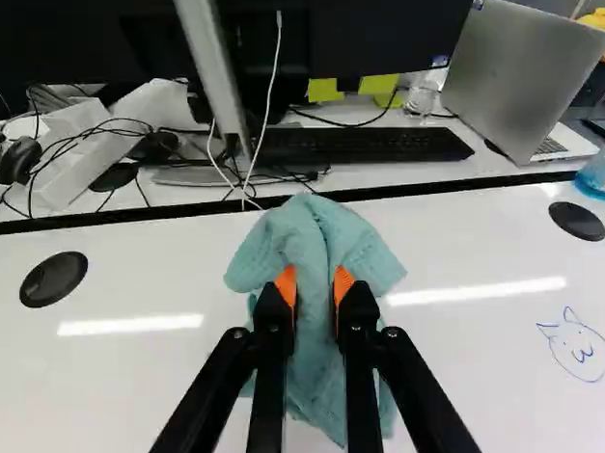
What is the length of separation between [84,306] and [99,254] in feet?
0.266

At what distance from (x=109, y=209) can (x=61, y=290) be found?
0.150 metres

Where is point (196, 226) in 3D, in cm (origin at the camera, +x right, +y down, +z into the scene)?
(-17.3, 0.0, 38.4)

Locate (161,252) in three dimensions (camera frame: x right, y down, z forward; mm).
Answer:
(-210, 39, 351)

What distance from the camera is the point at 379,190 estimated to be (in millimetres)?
429

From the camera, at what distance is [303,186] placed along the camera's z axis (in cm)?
43.3

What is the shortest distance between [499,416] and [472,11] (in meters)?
0.721

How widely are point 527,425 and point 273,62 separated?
1.871ft

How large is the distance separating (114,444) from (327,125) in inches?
24.88

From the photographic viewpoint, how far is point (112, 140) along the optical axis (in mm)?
468

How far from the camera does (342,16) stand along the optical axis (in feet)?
1.125

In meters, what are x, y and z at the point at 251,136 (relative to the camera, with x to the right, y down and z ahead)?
(-0.094, -0.167, 0.439)

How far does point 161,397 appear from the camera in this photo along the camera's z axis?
0.764ft

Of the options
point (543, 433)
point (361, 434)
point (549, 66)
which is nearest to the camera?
point (361, 434)

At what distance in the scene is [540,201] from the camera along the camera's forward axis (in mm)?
395

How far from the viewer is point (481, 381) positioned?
22.9 cm

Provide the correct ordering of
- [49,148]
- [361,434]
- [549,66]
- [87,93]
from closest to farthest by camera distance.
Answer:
[361,434] < [549,66] < [49,148] < [87,93]

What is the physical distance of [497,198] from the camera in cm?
40.5

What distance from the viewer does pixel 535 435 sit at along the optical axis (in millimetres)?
196

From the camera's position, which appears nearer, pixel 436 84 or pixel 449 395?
pixel 449 395

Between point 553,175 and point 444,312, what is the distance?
429 mm

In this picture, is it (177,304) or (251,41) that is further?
(251,41)
